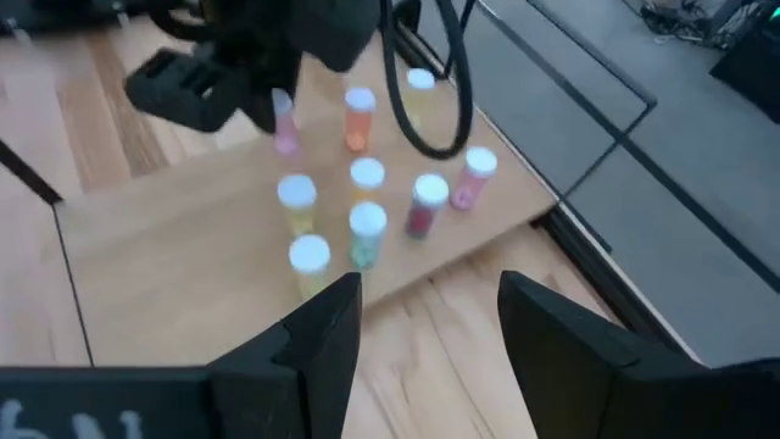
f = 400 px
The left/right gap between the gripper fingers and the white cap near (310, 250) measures 0.07 metres left.
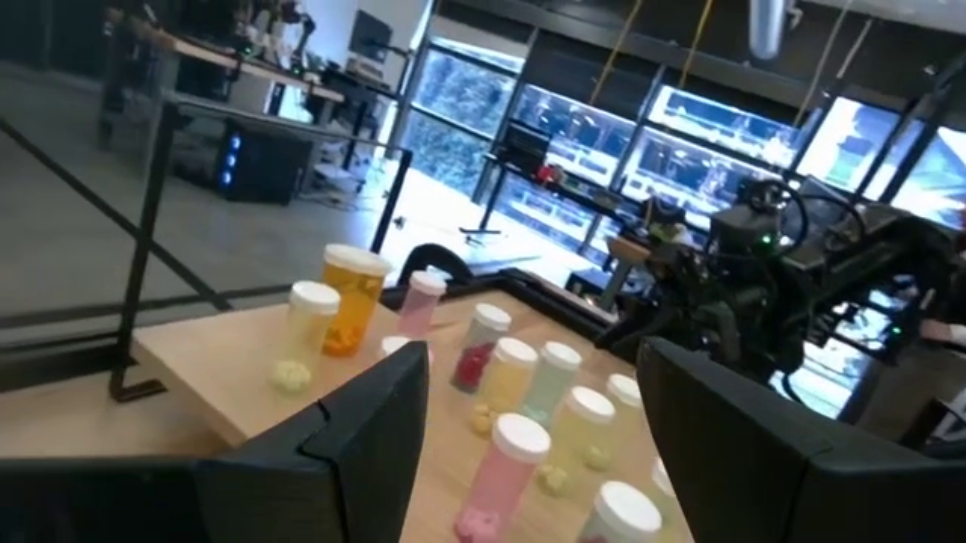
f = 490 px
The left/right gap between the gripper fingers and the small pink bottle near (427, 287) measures 0.05 metres left.
